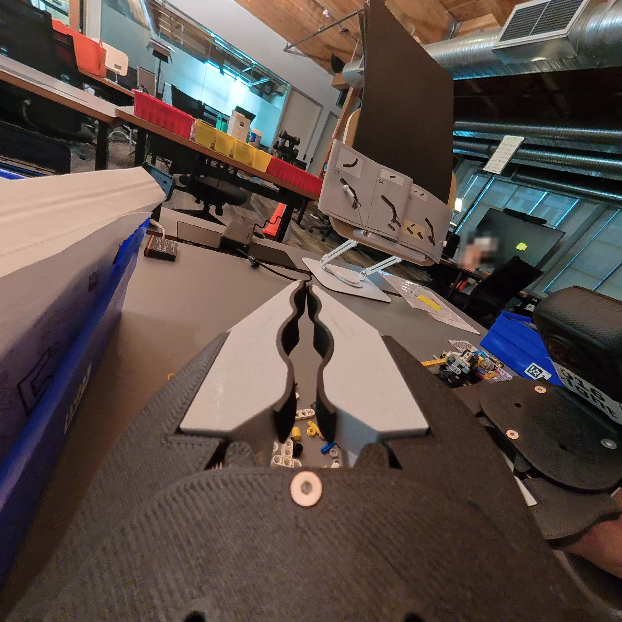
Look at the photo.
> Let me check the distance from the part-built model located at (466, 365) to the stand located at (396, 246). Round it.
1 ft.
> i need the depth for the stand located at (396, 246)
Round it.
2 ft.
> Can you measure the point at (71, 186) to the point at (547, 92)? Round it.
19 ft.
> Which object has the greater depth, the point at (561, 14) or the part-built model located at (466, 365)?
The point at (561, 14).
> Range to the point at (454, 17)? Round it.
12 ft.
